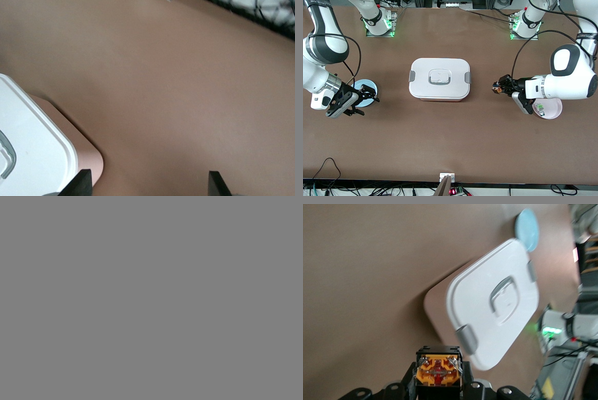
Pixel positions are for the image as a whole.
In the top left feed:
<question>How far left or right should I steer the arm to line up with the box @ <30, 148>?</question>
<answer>left: 8.8 inches</answer>
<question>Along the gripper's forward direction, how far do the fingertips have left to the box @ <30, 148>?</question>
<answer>7.1 inches</answer>
